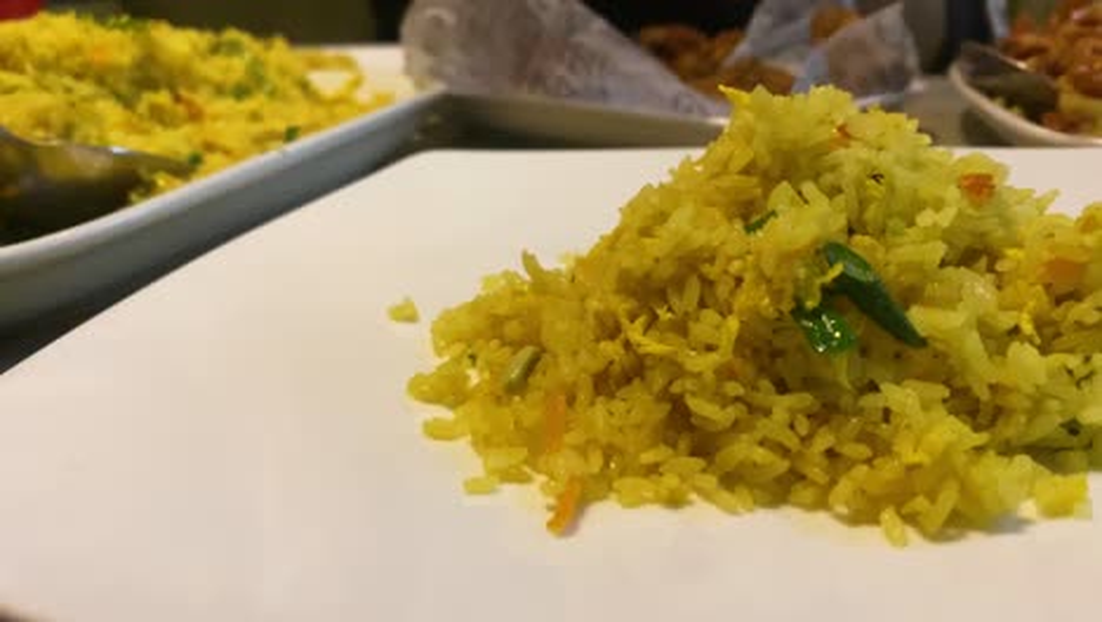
What is the depth value of the serving spoon @ 1006,81? (in centimeters)

101.4 cm

